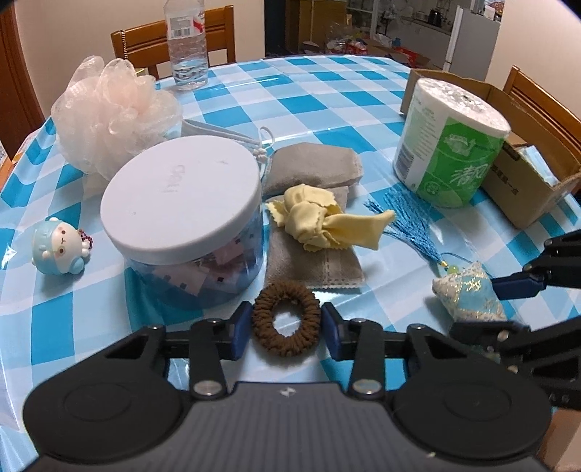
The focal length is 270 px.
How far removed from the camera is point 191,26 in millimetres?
300

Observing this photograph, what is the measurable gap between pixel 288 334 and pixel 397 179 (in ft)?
0.63

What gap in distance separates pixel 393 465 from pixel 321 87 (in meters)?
0.48

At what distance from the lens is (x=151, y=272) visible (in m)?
0.13

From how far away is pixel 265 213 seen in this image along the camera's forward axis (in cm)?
22.0

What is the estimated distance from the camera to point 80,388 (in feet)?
0.15

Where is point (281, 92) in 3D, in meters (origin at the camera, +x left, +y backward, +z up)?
(0.009, -0.380, 0.240)

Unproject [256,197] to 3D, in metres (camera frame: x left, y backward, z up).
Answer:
(0.017, -0.140, 0.024)

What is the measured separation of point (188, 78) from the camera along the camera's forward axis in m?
0.38

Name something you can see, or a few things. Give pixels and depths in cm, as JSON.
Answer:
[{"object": "white lid", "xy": [182, 196], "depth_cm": 13.3}, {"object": "wrapped toilet roll", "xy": [450, 153], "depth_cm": 18.9}, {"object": "pink bath pouf", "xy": [113, 113], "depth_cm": 17.9}, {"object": "yellow cloth", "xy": [316, 222], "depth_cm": 16.2}, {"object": "sachet", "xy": [468, 291], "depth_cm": 14.8}, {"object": "blue checked tablecloth", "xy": [327, 84], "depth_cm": 41.1}]

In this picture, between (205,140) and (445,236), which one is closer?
(205,140)

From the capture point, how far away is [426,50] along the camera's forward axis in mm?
3030

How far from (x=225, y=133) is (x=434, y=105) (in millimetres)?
178

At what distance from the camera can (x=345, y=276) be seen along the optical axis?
0.18m

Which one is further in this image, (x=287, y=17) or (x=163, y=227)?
(x=287, y=17)

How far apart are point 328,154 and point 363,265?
10.9 centimetres

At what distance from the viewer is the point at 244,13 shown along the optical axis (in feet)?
4.58

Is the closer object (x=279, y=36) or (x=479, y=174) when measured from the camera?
(x=479, y=174)
